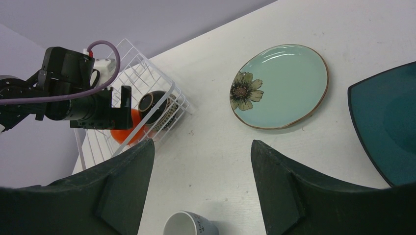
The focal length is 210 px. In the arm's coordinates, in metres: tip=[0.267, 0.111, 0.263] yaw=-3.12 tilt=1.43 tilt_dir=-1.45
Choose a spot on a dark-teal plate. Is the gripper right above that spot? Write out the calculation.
Dark-teal plate: at (387, 127)
Going straight down, the gripper lands at: (292, 197)
Offset right in the picture ≈ 0.151 m
Offset up in the picture ≈ 0.079 m
Picture right, in the arm's axes = (cos(yaw), sin(yaw)) = (cos(-3.12), sin(-3.12)) = (-1.000, -0.022)
Picture up, in the arm's axes = (-sin(yaw), cos(yaw)) = (0.022, -1.000)
Move = offset right × picture right + offset up × picture up = 0.151 × (-1.000, -0.022) + 0.079 × (0.022, -1.000) = (-0.149, -0.082) m
New position = tip + move = (0.267, 0.111) + (-0.149, -0.082) = (0.118, 0.029) m
Distance to move = √((-0.149)² + (-0.082)²) = 0.170 m
Lined up (within 0.02 m)? 0.170 ≥ 0.02, so no
